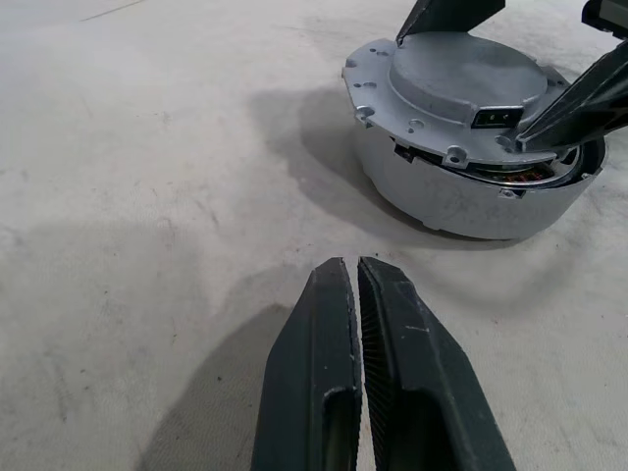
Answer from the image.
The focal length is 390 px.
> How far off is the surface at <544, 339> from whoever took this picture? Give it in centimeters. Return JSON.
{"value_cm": 11.8}
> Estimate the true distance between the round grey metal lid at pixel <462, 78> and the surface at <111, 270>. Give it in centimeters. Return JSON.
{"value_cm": 13.6}
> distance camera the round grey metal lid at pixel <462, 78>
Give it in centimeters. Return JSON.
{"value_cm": 13.6}
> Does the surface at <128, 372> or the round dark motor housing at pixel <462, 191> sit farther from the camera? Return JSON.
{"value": "round dark motor housing at pixel <462, 191>"}
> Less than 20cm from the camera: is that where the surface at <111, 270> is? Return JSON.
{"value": true}
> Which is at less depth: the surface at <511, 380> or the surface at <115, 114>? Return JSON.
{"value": "surface at <511, 380>"}
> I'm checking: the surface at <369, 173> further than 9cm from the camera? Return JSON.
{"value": true}
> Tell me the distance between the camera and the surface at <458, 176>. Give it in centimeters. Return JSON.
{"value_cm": 12.2}
